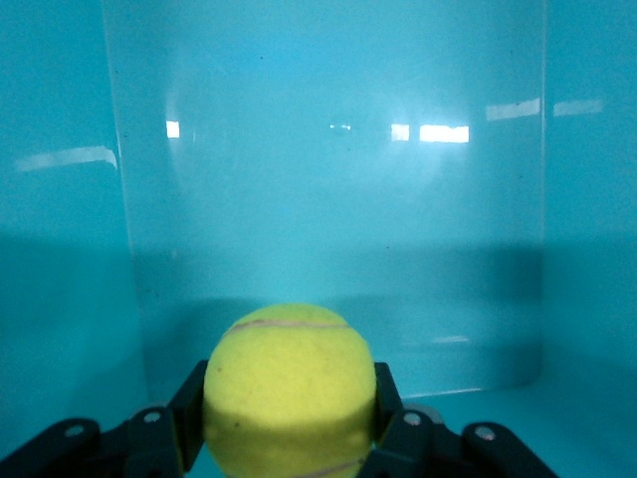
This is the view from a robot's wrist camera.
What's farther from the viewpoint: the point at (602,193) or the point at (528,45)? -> the point at (528,45)
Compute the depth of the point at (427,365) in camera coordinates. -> 21.7cm
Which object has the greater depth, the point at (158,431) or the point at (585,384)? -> the point at (585,384)
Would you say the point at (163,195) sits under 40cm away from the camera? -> yes
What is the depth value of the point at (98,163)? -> 17.0cm
